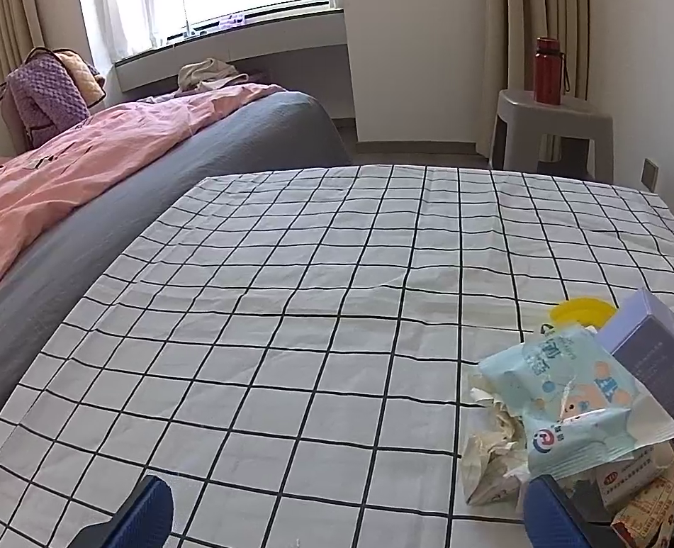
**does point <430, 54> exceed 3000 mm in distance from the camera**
no

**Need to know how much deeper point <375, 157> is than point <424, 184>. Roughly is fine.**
The depth gap between point <424, 184> and the farther point <375, 157> is 1464 mm.

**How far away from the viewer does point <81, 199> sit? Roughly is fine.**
The camera depth at point <81, 199> is 578 mm.

